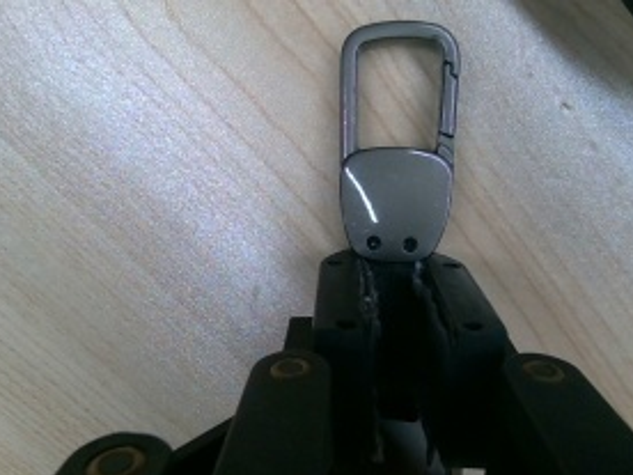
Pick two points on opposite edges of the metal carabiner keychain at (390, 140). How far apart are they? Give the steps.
Physical size: about 2.1 cm
Opposite edges: (343, 140), (453, 142)
Size in pixels = sqrt((453 - 343)^2 + (142 - 140)^2) = 110 px
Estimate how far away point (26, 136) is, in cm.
9.9
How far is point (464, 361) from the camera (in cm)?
7.3
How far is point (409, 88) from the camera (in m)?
0.096
